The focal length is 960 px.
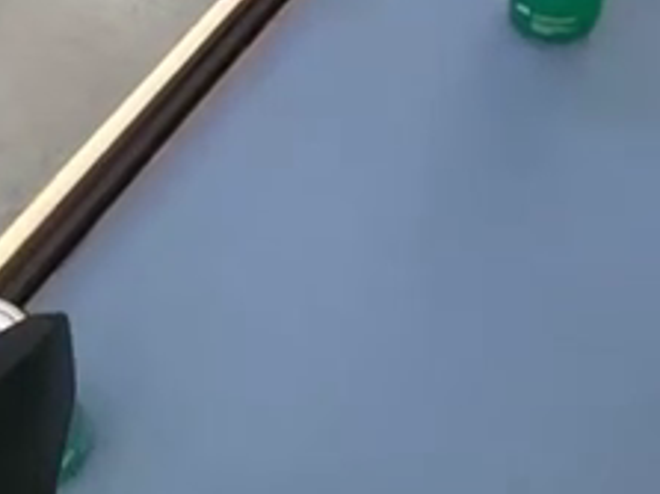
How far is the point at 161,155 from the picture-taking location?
630 millimetres

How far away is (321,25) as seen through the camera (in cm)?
68.7

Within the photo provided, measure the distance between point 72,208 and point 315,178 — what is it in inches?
6.14

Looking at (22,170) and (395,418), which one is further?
(22,170)

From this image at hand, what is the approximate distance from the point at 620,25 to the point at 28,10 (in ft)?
4.585

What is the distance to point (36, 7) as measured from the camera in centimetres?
181.5

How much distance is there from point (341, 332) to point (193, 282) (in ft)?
0.315

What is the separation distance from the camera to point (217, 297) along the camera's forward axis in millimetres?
587

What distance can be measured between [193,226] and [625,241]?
27.4 cm

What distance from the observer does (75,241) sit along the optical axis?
59.5cm

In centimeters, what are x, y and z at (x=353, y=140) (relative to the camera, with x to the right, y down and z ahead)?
(1.5, -7.2, 64.1)

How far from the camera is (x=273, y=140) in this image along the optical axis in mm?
639

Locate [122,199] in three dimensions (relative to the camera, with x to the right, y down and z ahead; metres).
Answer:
(-0.134, -0.031, 0.614)

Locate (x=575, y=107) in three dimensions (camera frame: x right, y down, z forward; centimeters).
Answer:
(16.9, -9.7, 66.1)

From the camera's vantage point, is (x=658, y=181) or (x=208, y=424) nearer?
(x=208, y=424)

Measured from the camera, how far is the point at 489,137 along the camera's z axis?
646 mm

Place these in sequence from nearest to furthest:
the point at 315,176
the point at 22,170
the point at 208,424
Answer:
the point at 208,424
the point at 315,176
the point at 22,170

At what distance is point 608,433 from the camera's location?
55.7cm

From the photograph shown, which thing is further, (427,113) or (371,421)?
(427,113)

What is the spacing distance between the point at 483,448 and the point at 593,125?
240 mm

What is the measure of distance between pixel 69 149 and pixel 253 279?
115.1cm

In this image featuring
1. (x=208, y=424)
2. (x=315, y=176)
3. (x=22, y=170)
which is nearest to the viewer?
(x=208, y=424)

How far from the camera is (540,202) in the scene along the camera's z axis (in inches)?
24.57
